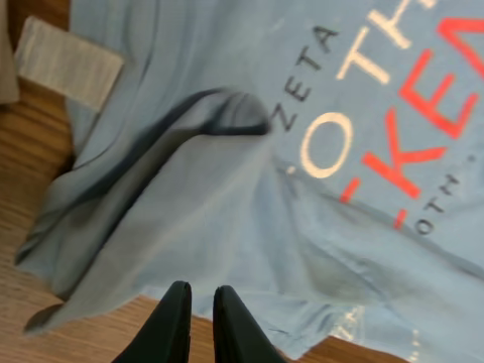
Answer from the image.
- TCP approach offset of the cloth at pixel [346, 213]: 11.3 cm
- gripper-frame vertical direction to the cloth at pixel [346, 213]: Down
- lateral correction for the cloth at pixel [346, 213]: Right
